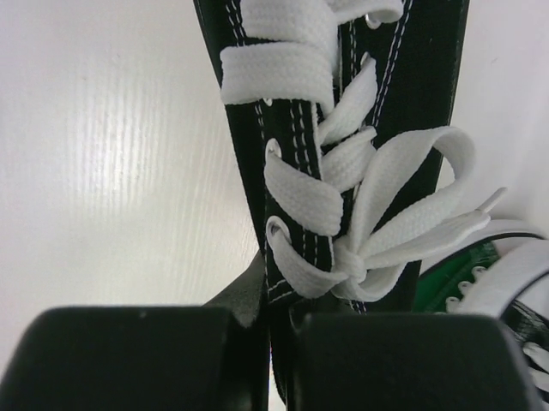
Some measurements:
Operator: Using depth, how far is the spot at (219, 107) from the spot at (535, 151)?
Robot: 0.283 m
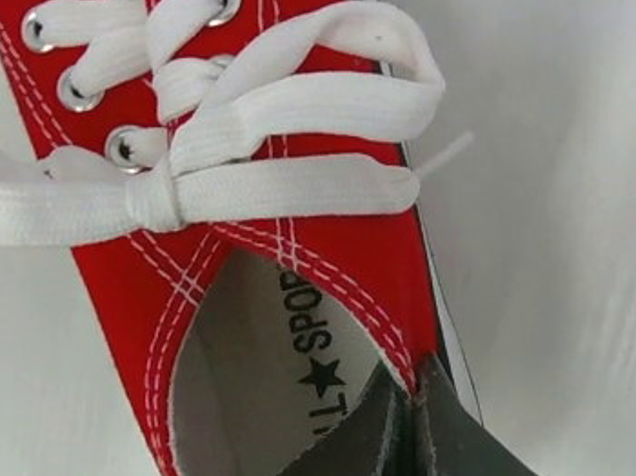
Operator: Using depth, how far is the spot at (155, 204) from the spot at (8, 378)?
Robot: 0.168 m
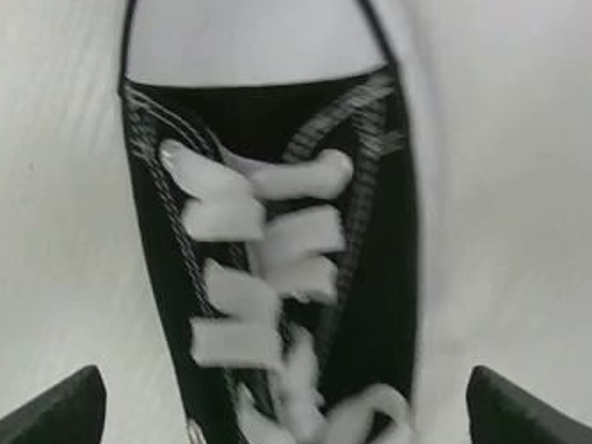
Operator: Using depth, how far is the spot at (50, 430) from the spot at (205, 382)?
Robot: 0.081 m
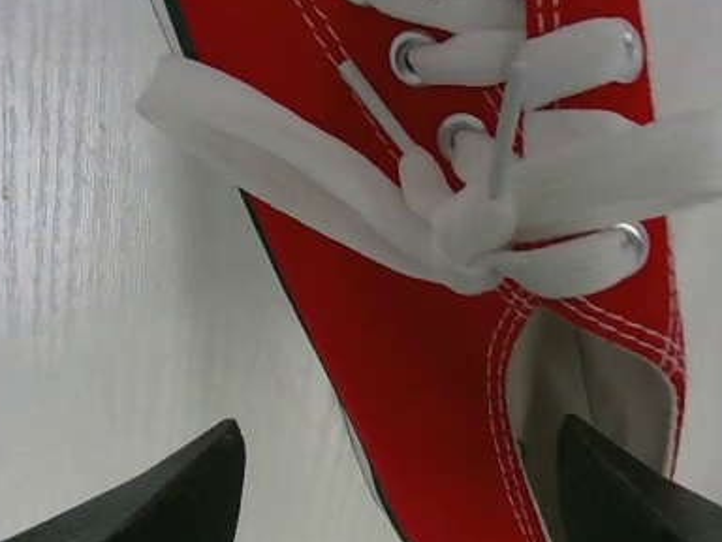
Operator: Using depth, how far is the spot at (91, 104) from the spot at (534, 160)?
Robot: 0.099 m
